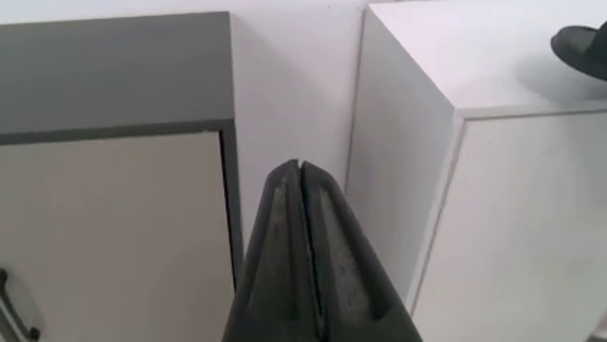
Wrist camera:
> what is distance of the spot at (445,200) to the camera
528 mm
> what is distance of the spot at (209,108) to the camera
472 mm
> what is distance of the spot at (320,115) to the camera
814 mm
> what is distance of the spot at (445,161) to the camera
496 mm
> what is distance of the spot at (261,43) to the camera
724 mm
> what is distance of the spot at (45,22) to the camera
638 mm
